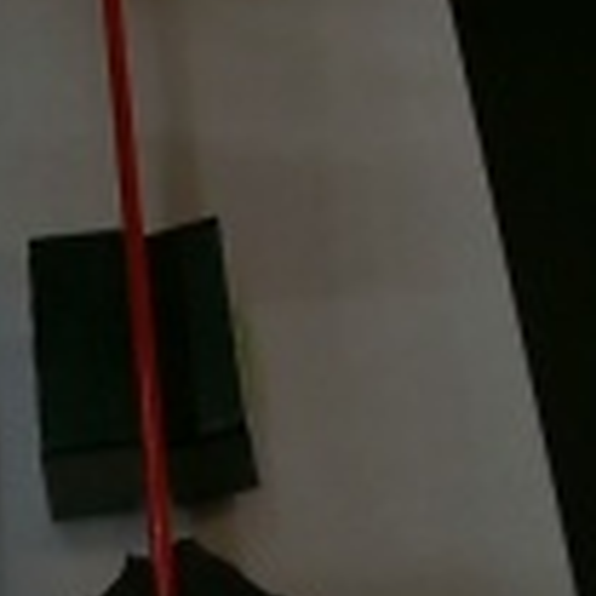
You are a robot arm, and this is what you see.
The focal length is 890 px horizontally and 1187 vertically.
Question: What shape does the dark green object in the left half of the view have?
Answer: It is roughly rectangular, like a box or block.

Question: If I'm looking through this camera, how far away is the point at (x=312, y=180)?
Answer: Maybe 0.220m.

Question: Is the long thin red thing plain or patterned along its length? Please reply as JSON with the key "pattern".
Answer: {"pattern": "plain"}

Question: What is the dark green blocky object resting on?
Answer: A pale, whitish-grey surface

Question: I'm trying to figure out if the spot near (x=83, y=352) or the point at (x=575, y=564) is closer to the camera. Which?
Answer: Going with the spot near (x=83, y=352).

